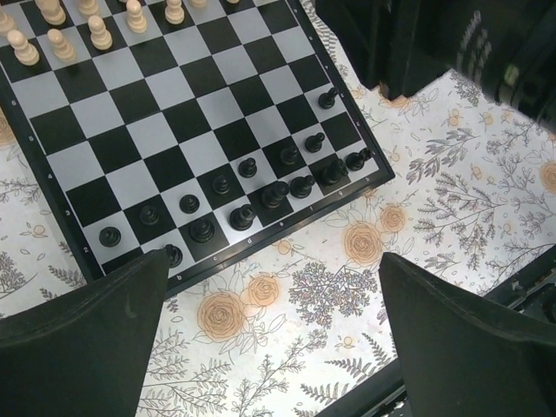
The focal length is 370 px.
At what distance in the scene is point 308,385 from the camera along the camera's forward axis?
31.9cm

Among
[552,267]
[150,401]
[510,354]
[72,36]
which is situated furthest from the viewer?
[552,267]

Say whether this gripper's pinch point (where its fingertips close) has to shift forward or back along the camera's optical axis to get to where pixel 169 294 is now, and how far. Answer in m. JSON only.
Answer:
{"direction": "forward", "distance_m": 0.141}

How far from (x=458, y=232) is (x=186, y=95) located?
29.9 cm

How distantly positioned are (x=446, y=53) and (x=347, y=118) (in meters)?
0.20

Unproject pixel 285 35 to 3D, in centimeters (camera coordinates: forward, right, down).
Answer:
(35.9, 0.7, -16.6)

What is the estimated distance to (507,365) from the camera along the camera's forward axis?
6.6 cm

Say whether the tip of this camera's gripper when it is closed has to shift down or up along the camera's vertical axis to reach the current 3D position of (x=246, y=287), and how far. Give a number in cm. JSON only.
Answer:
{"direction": "down", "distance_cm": 4.8}

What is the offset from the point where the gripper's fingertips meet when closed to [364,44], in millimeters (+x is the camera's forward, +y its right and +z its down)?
(58, 49, -111)

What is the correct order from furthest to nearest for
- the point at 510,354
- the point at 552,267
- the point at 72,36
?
the point at 552,267 > the point at 72,36 > the point at 510,354

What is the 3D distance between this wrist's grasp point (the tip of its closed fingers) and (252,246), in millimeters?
165

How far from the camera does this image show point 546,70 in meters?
0.13

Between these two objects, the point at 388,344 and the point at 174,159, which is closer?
the point at 174,159

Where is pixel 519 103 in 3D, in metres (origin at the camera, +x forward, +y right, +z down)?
(0.145, 0.095, -0.041)

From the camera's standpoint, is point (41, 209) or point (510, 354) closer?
point (510, 354)

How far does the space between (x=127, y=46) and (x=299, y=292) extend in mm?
260

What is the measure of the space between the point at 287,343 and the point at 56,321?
26.5 cm

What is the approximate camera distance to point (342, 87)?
36.4 centimetres

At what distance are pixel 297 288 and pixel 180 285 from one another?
103 millimetres

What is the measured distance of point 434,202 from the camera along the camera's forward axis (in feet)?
1.26

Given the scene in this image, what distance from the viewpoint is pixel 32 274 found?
0.28 metres

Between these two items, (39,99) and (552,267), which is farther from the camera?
(552,267)

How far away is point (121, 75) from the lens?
1.029 feet

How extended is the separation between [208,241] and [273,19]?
221 mm

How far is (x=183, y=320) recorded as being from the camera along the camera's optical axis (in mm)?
305

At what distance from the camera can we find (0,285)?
278 mm

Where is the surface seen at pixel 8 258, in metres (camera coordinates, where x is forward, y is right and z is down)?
(0.283, -0.206, 0.038)
